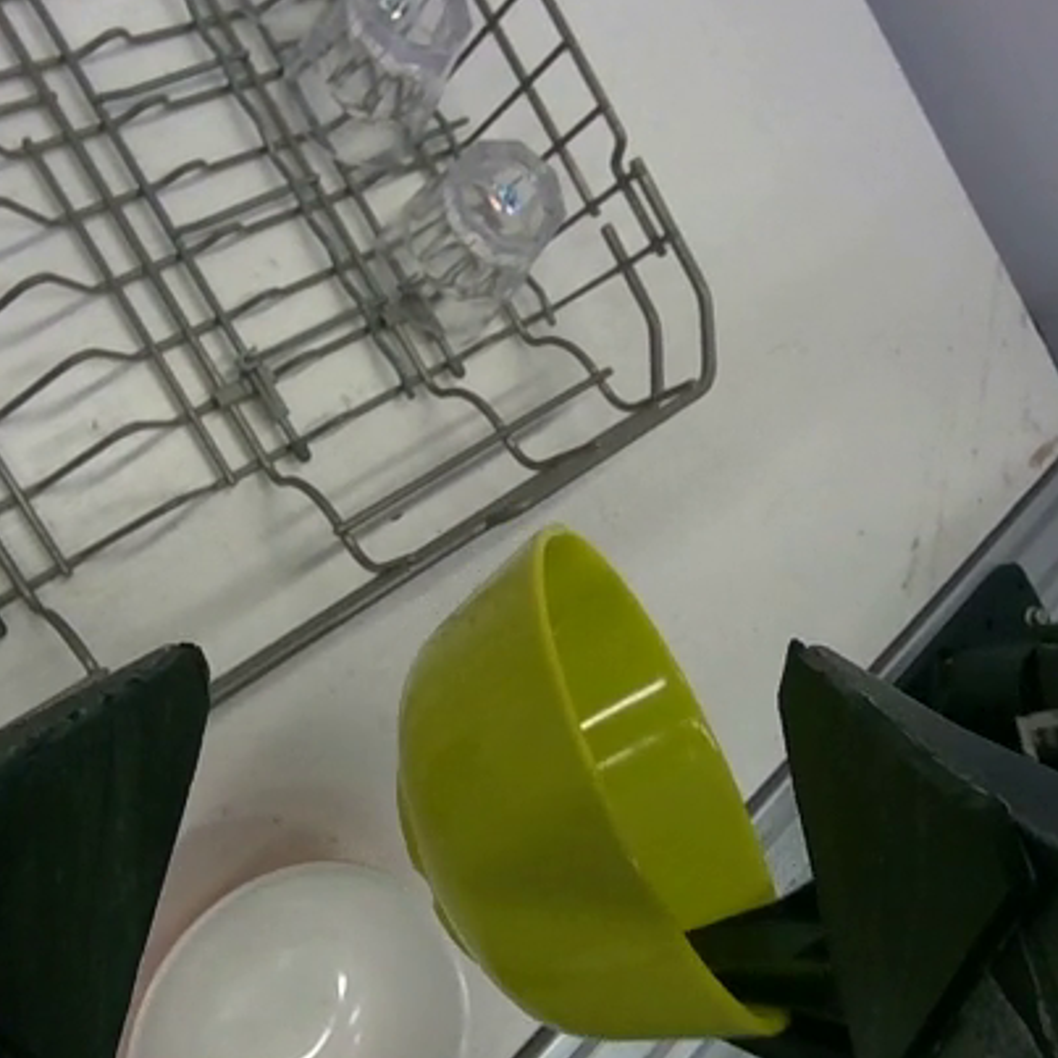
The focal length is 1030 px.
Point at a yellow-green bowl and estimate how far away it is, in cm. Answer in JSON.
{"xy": [578, 830], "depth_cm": 16.9}
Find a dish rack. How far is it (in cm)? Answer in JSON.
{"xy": [59, 371], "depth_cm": 34.9}
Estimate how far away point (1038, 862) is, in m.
0.07
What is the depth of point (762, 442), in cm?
55.4
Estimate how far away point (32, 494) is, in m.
0.37
